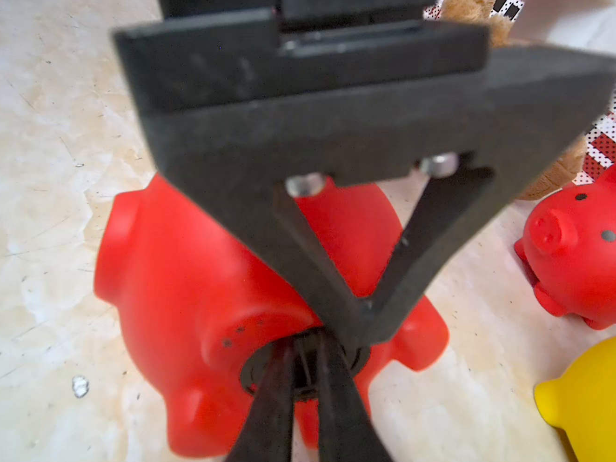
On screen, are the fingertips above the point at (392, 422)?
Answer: yes
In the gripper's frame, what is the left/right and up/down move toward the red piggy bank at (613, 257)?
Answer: right by 22.3 cm / down by 5.7 cm
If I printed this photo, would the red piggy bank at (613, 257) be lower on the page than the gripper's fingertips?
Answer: no
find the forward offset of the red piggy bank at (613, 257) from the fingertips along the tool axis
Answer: 11.8 cm
